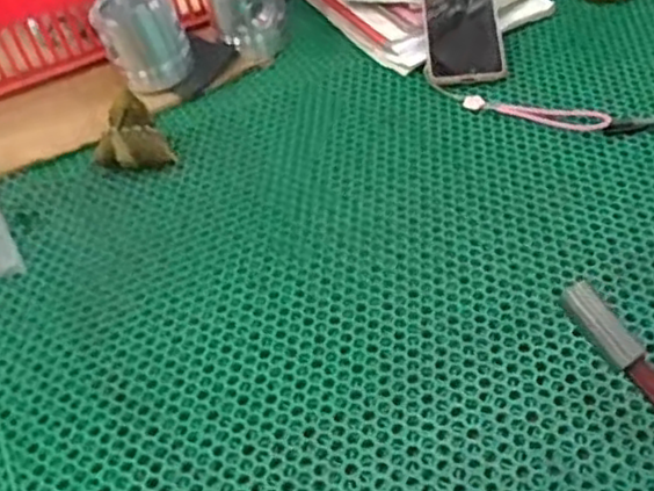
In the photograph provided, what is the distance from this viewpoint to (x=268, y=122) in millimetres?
802

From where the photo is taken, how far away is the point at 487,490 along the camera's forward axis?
46.8 cm

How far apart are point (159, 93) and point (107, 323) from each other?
31.8 cm

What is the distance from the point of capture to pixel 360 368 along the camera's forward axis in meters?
0.557

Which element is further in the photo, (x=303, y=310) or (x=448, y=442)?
(x=303, y=310)

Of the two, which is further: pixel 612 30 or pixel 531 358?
pixel 612 30

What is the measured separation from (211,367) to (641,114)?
46.2cm

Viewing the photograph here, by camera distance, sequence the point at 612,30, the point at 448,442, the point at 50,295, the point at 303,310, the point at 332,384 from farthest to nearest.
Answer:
the point at 612,30 → the point at 50,295 → the point at 303,310 → the point at 332,384 → the point at 448,442

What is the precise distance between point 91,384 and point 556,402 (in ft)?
1.120

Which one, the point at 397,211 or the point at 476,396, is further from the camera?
the point at 397,211

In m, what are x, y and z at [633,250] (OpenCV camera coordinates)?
(0.246, 0.003, 0.591)

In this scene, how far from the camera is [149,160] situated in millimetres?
760

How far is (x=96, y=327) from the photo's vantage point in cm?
63.2

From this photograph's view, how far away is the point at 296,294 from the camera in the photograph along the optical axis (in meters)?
0.622

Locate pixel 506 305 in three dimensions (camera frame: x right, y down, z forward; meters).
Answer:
(0.138, 0.046, 0.574)

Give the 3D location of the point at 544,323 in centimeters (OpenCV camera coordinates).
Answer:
(16.2, 5.8, 55.4)

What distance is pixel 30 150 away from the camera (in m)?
0.814

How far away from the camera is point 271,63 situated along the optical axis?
875 millimetres

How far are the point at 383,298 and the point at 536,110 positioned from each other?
10.47 inches

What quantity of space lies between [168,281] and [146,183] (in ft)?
0.437

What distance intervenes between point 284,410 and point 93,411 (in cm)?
14.1

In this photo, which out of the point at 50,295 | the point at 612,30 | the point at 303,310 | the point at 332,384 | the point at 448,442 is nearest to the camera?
the point at 448,442

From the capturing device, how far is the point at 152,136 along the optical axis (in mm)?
759
